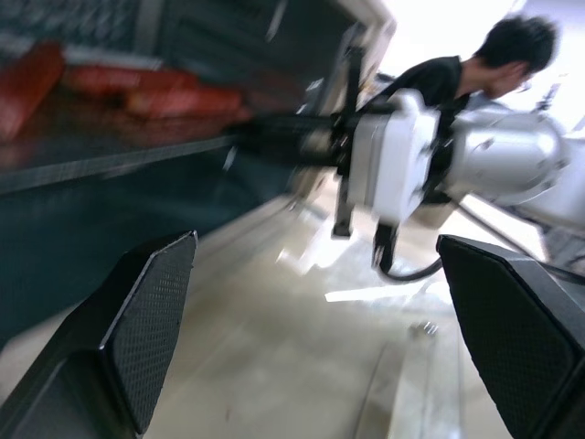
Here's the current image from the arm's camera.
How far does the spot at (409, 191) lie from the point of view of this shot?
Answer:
The spot at (409, 191) sits about 16.1 centimeters away.
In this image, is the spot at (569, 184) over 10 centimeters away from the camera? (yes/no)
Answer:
Yes
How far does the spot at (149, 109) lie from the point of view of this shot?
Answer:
Maybe 21.6 centimeters.
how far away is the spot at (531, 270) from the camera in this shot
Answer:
That's 7.2 centimeters.
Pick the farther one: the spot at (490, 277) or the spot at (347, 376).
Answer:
I'd go with the spot at (347, 376).
